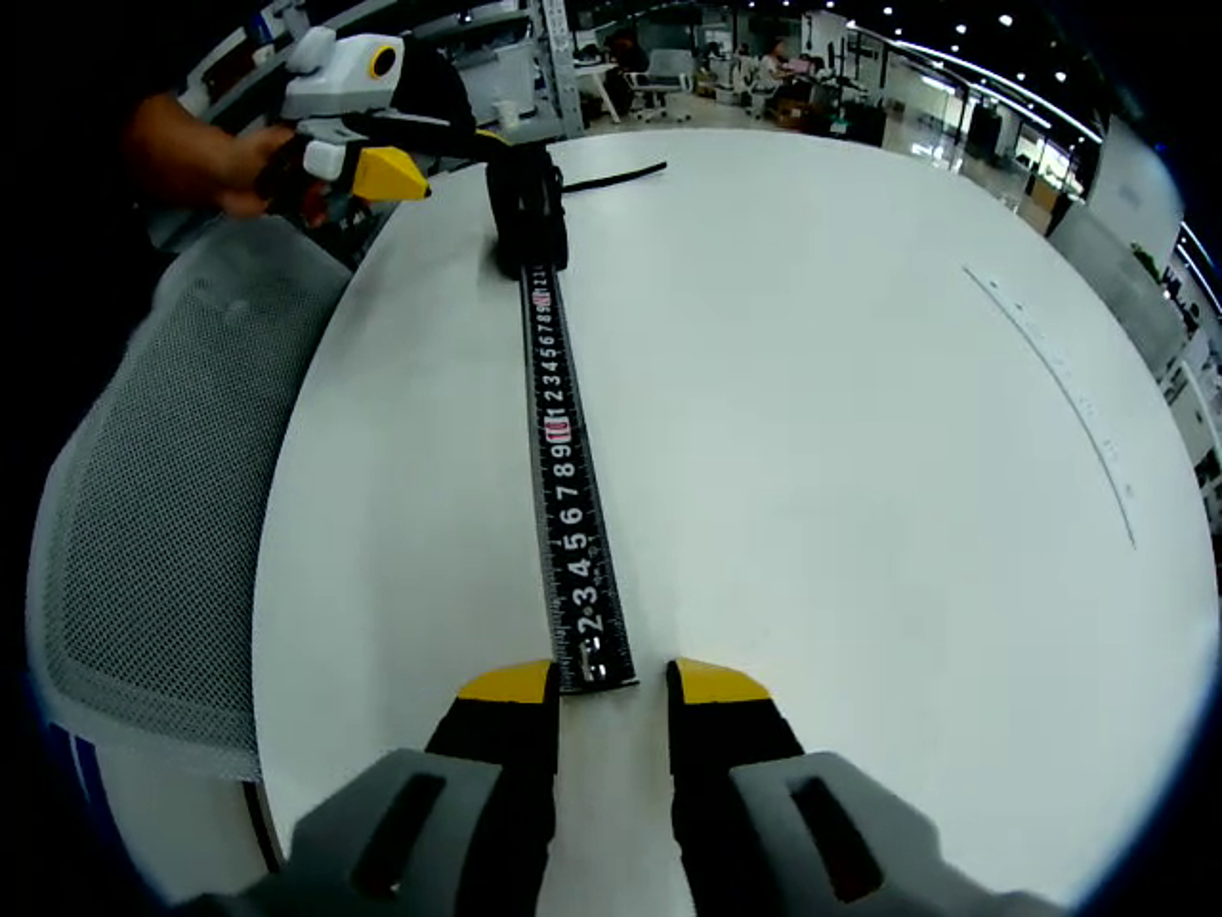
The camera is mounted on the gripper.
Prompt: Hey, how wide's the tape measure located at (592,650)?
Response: The width across the tape measure located at (592,650) works out to 2.3 cm.

